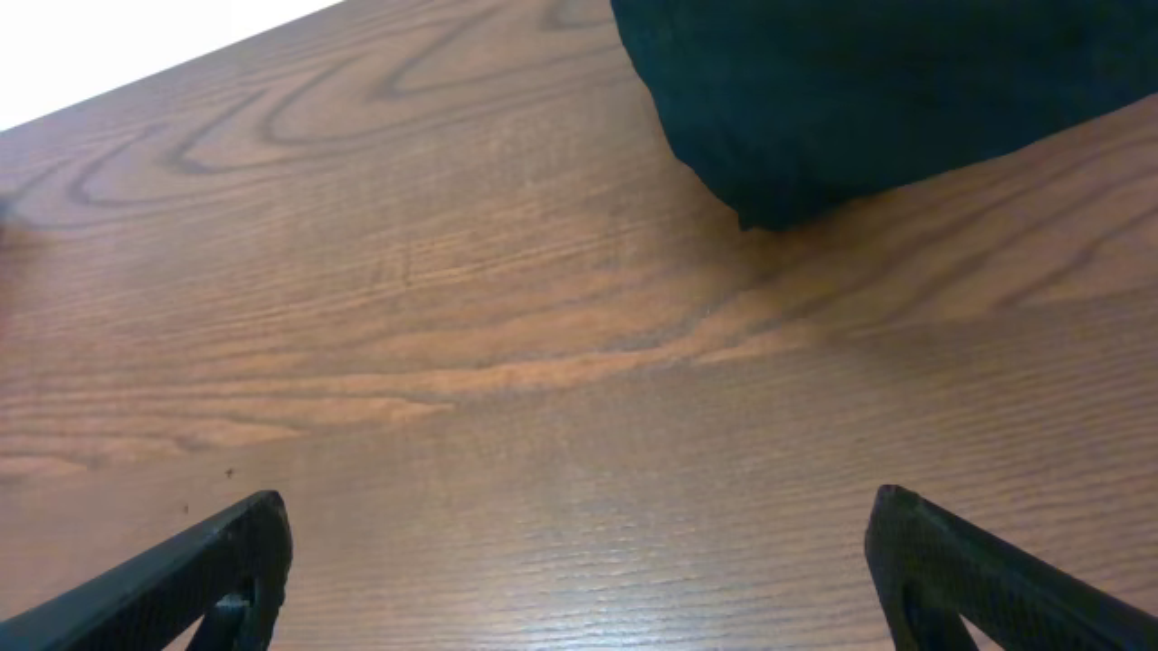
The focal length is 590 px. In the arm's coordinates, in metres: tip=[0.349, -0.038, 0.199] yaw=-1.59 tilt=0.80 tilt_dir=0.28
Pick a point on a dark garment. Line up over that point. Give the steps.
Dark garment: at (885, 91)
Spot straight below the gripper: (703, 528)
Gap right in the picture ~ 0.105 m
Gap up in the picture ~ 0.200 m
Picture right, in the arm's axes = (cos(yaw), sin(yaw)) = (cos(-1.59), sin(-1.59)) = (-0.019, -1.000)
Picture up, in the arm's axes = (-sin(yaw), cos(yaw)) = (1.000, -0.019)
Move = gap right * picture right + gap up * picture up = 0.105 * (-0.019, -1.000) + 0.200 * (1.000, -0.019) = (0.198, -0.109) m
Target = tip + move = (0.349, -0.038) + (0.198, -0.109) = (0.547, -0.147) m
Distance to move = sqrt(0.198**2 + (-0.109)**2) = 0.226 m
Lined up to begin with (within 0.02 m)? 0.226 >= 0.02, so no
